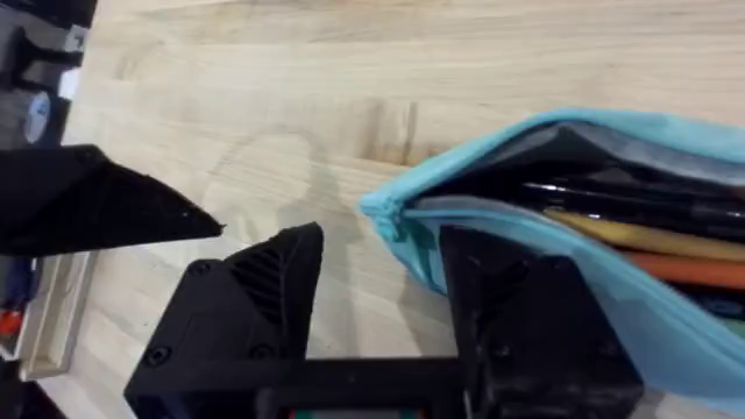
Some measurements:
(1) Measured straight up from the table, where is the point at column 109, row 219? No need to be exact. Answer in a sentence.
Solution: The point at column 109, row 219 is 0.16 meters above the table.
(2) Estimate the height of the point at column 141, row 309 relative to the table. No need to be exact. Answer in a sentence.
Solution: Relative to the table, the height of the point at column 141, row 309 is 0.00 meters.
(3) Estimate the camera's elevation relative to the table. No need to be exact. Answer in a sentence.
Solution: The lens's height over the table is 0.25 meters.
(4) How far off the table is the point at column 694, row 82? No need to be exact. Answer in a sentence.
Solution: Measured up from the table, the point at column 694, row 82 is at 0.00 meters.
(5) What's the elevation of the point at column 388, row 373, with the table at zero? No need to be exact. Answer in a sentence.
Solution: Relative to the table, the height of the point at column 388, row 373 is 0.18 meters.
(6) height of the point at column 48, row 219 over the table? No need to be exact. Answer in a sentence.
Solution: Relative to the table, the height of the point at column 48, row 219 is 0.18 meters.
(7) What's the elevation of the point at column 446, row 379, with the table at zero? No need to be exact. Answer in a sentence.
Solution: Relative to the table, the height of the point at column 446, row 379 is 0.17 meters.
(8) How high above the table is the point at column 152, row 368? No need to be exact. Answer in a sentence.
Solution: The point at column 152, row 368 is 0.20 meters above the table.
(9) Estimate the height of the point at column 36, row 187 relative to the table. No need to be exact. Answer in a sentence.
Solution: Relative to the table, the height of the point at column 36, row 187 is 0.18 meters.
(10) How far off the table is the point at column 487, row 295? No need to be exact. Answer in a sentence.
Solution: The point at column 487, row 295 is 0.15 meters above the table.
